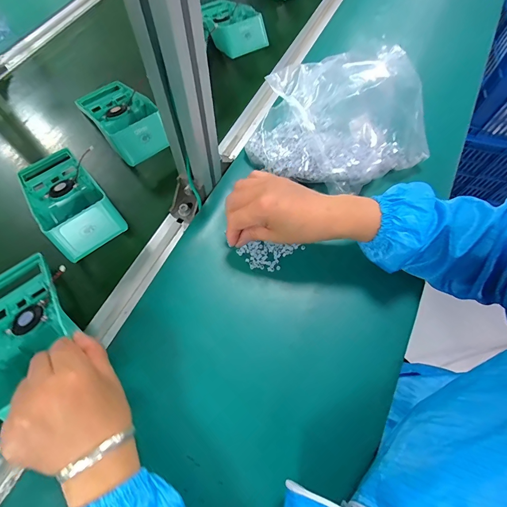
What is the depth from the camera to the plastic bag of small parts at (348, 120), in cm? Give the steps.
Opposite edges: (245, 148), (429, 148)
Physical size across the line of sight: about 24.4 cm
Apparent size = 429 - 245 = 184 px
Focal length: about 300 px
Depth = focal length * physical size / apparent size = 300 * 24.4 / 184 = 39.8 cm
